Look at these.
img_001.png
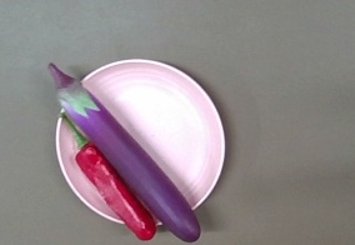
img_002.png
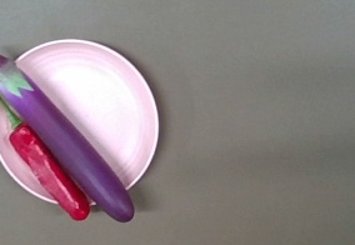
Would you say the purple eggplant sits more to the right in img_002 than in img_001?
No
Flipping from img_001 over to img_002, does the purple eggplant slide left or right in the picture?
Left
